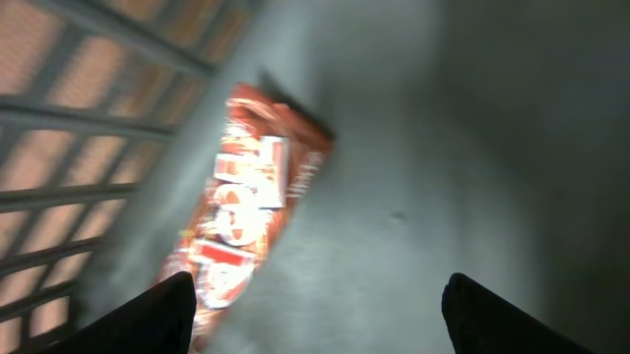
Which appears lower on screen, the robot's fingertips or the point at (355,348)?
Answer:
The point at (355,348)
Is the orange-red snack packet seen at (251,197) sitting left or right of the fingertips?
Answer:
Left
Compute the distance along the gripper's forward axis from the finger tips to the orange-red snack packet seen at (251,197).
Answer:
About 5.7 cm
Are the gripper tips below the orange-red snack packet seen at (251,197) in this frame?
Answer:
Yes
